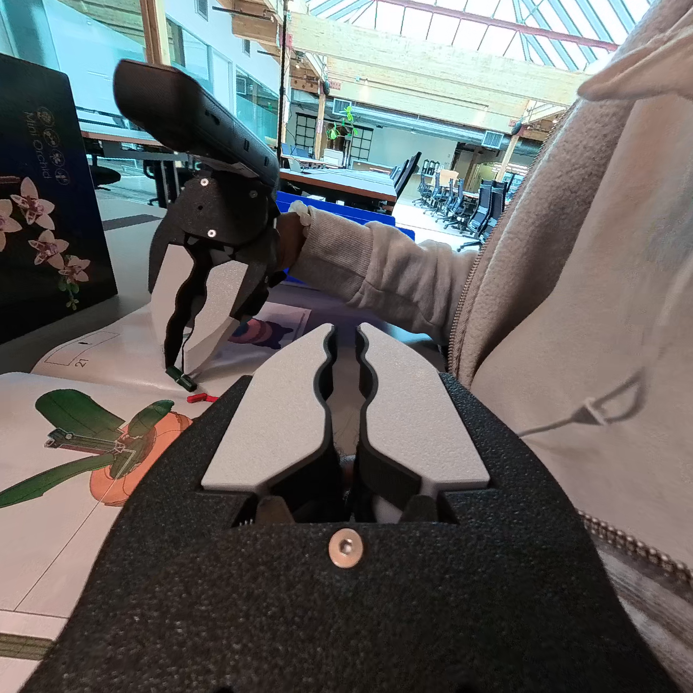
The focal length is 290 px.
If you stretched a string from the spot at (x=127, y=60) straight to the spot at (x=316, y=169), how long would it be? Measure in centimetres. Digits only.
252.6
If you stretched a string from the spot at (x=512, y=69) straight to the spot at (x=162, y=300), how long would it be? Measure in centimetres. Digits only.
727.4
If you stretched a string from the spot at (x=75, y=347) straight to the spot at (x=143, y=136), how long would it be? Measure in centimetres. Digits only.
279.5
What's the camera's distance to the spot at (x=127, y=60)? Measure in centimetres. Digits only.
13.6
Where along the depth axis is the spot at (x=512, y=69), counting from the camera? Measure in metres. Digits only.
4.938
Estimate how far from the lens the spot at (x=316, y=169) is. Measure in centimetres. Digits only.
231.4
